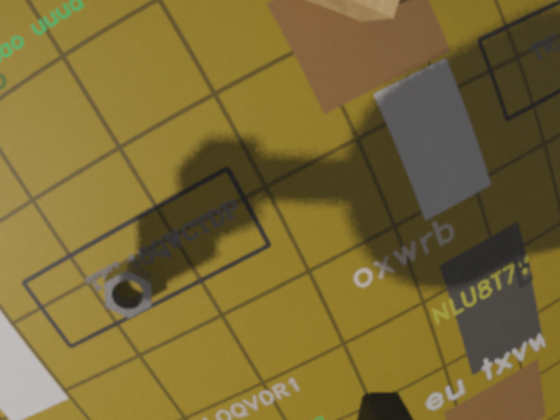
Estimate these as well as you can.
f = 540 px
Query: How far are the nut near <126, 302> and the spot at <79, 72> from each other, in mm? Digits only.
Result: 66
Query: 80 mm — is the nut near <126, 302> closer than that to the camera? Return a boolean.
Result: false
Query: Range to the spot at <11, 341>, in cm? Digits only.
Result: 14.8
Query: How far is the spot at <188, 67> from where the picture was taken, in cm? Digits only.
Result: 13.4
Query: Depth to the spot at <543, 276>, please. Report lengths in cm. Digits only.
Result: 17.4
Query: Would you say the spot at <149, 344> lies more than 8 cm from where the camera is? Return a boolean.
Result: true
